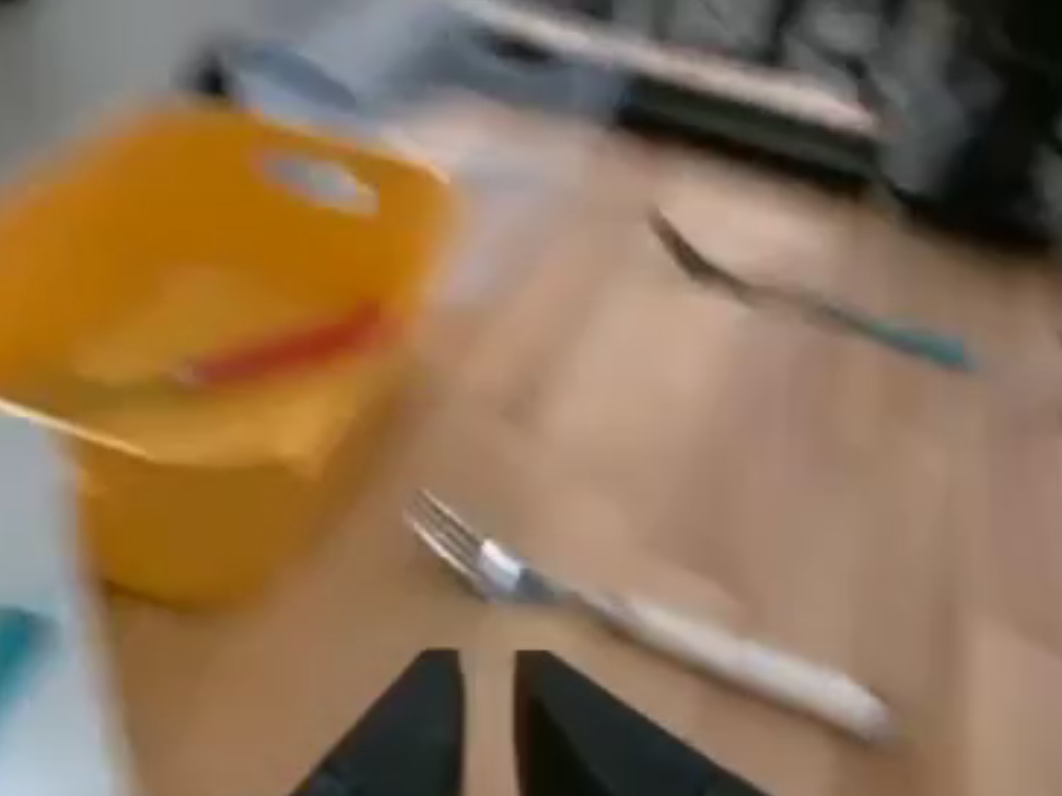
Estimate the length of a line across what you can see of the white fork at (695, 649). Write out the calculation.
Physical size ≈ 17.4 cm
Endpoints: (412, 526), (888, 733)
Size in pixels = sqrt((888 - 412)^2 + (733 - 526)^2) = 519 px
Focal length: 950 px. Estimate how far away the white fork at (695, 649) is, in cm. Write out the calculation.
Depth = focal length * physical size / size in pixels = 950 * 17.4 / 519 = 31.8 cm
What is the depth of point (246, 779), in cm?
27.1
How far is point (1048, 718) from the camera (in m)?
0.318
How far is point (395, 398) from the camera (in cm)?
40.1
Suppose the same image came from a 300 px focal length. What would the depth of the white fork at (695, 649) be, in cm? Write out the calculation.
Depth = focal length * physical size / size in pixels = 300 * 17.4 / 519 = 10.1 cm
